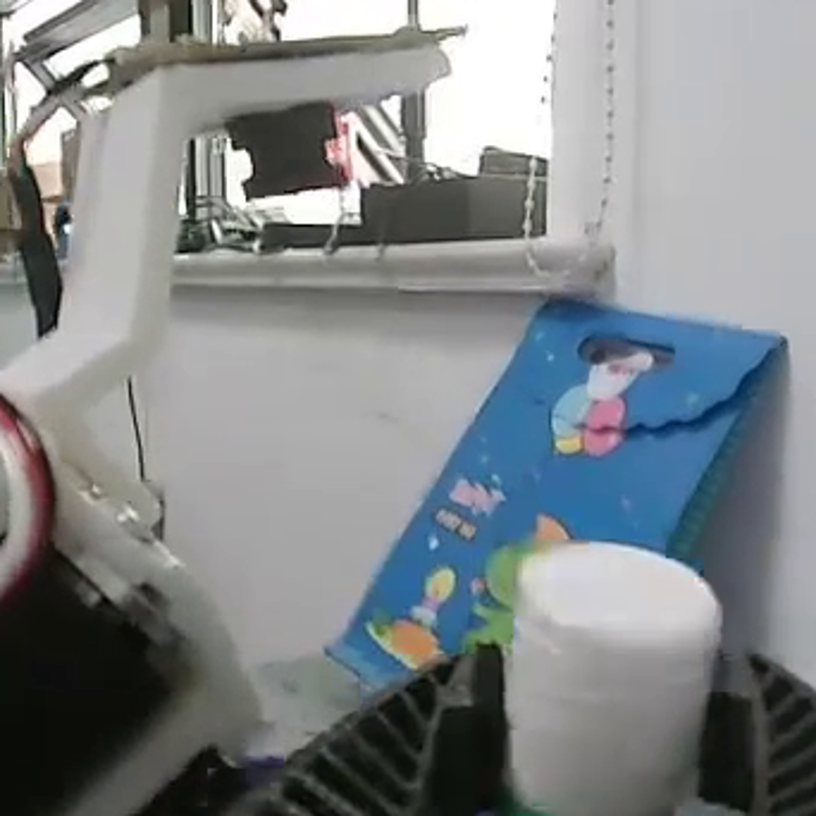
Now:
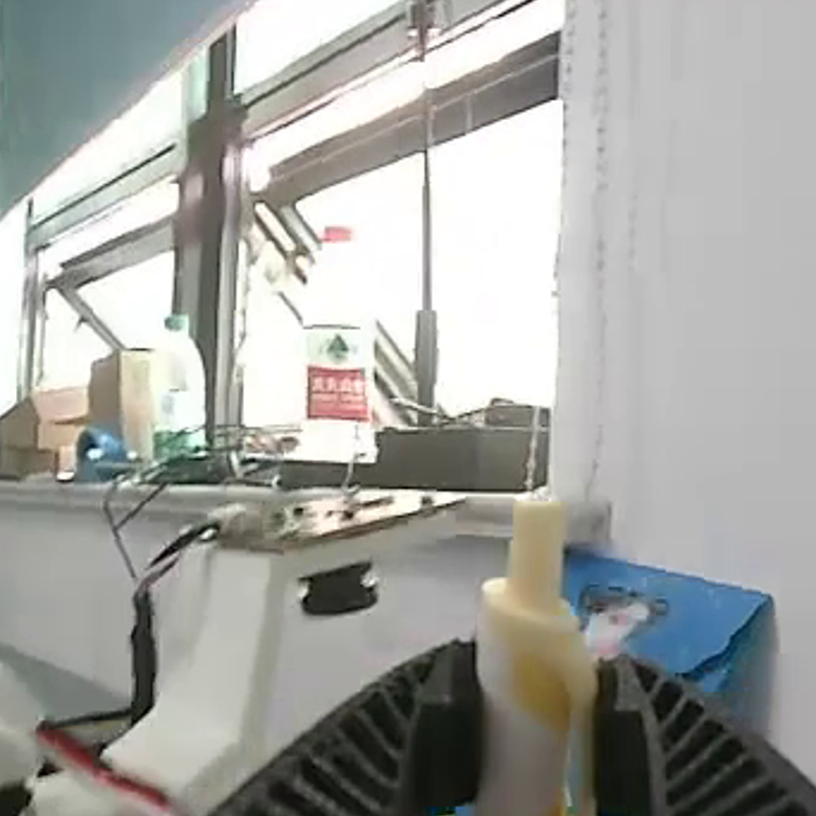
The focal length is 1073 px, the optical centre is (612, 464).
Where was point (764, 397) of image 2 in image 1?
[784, 118]
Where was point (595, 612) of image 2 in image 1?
[594, 362]
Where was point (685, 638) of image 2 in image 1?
[693, 384]
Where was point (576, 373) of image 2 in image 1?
[574, 104]
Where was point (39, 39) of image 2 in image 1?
out of view
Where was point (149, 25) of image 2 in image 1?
out of view
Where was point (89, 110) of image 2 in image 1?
out of view
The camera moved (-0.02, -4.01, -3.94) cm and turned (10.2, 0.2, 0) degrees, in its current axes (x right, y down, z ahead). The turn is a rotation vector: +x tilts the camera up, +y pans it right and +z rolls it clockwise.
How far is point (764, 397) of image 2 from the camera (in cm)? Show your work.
In image 1: (784, 118)
Lens distortion: small
With the camera's turn undone = (784, 118) rotated by (-10.2, -0.2, 0) degrees = (773, 320)
Shift in y = 320 - 397 = -77 px
Pixels from centre = 320 - 464 = -144 px
Depth = (focal length * move down - pixels from centre * move ahead) / shift = (1073 * (-4.01) - (-144) * (-3.94)) / (-77) = (-4302.73 - 567.36) / (-77) = -4870.09 / (-77) = 63.2 cm
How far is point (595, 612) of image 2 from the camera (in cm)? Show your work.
In image 1: (594, 362)
Lens distortion: small
With the camera's turn undone = (594, 362) rotated by (-10.2, -0.2, 0) degrees = (590, 554)
Shift in y = 554 - 612 = -58 px
Pixels from centre = 554 - 464 = 90 px
Depth = (focal length * move down - pixels from centre * move ahead) / shift = (1073 * (-4.01) - 90 * (-3.94)) / (-58) = (-4302.73 - (-354.6)) / (-58) = -3948.13 / (-58) = 68.1 cm
